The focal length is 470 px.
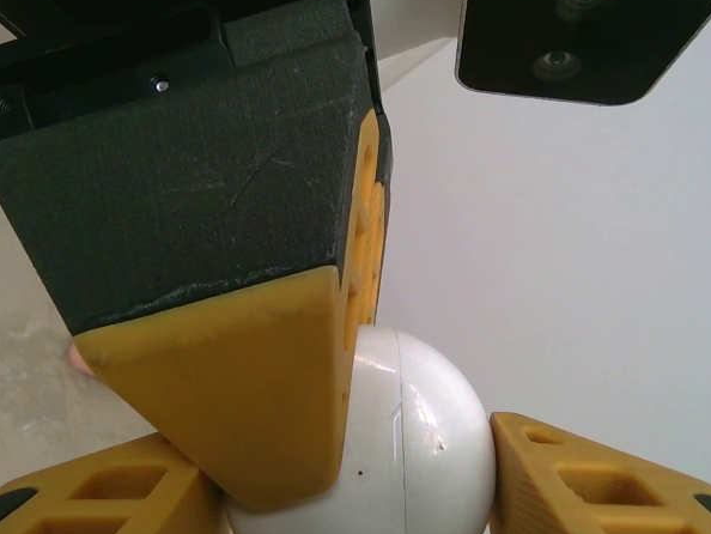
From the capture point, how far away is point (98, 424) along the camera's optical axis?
0.382 metres

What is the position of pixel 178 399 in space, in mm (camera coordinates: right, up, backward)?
(-24, -18, -63)

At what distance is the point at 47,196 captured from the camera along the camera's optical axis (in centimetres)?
6.5

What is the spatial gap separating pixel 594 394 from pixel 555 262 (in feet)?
0.552

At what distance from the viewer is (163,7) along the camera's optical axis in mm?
75

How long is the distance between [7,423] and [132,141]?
0.368 meters

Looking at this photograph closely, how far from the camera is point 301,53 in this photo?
0.212 ft

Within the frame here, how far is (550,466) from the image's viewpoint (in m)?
0.070

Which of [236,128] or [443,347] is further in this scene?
[443,347]

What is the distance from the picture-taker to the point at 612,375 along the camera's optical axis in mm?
566

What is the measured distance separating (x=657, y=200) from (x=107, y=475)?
61.9 cm

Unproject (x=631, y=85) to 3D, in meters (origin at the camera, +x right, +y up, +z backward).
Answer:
(0.057, 0.037, -0.096)

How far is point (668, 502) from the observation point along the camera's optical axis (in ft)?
0.200

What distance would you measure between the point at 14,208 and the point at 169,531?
48mm

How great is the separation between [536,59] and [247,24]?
0.056m

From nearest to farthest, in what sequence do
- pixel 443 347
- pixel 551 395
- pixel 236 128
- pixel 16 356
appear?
pixel 236 128, pixel 16 356, pixel 551 395, pixel 443 347

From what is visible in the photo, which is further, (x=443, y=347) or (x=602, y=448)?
(x=443, y=347)

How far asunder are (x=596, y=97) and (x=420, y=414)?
0.255ft

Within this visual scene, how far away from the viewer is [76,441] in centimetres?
36.2

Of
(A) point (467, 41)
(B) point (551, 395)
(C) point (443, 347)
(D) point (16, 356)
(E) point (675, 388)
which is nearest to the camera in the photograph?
(A) point (467, 41)

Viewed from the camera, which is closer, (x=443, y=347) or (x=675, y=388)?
(x=675, y=388)

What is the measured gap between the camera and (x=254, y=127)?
0.063 metres

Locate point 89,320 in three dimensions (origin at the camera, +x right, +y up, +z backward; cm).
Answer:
(-3.5, -0.7, -6.2)
